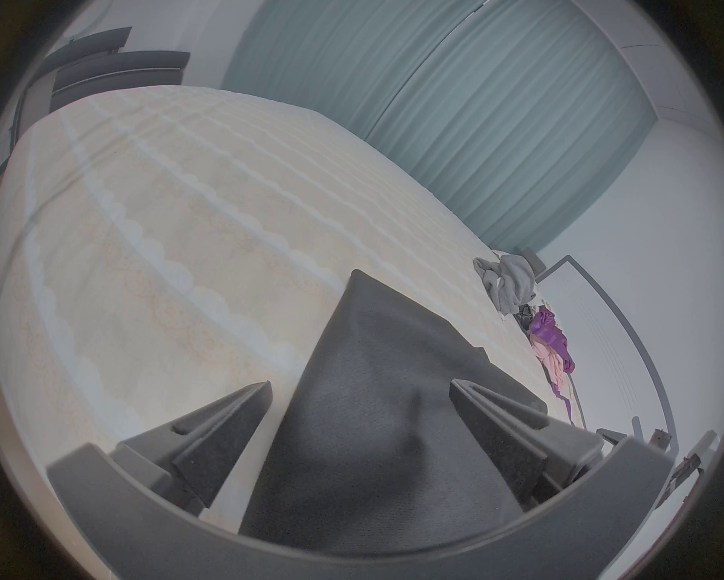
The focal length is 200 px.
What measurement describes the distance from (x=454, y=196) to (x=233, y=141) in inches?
60.21

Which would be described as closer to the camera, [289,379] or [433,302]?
[289,379]

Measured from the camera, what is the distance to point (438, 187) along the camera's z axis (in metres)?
1.331

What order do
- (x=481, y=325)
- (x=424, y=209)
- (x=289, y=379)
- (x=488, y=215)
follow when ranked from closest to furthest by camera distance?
(x=289, y=379) < (x=481, y=325) < (x=424, y=209) < (x=488, y=215)

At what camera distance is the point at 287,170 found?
23.7cm

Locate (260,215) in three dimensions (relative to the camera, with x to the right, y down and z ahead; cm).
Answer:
(-9.1, -6.8, 15.8)

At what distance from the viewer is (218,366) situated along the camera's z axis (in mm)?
80

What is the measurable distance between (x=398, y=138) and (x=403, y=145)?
0.201 ft

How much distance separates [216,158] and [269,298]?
0.202 meters

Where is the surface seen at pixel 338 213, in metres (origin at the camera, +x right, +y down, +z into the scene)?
(-0.028, -0.098, 0.239)

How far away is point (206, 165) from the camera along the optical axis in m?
0.153

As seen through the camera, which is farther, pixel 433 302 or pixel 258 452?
pixel 433 302

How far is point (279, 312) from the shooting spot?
11.8cm

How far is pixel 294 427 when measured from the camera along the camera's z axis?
8.0cm

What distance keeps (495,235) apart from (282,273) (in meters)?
1.811

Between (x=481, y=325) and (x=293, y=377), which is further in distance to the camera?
(x=481, y=325)

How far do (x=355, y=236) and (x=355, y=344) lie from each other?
0.458 feet

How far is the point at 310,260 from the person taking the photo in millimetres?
160

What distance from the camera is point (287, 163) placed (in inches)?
9.83

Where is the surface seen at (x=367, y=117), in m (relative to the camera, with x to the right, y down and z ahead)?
(0.045, -1.261, 1.140)

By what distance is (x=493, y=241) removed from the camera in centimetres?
145.7

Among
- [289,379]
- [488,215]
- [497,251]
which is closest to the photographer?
[289,379]

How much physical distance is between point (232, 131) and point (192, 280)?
0.984 ft
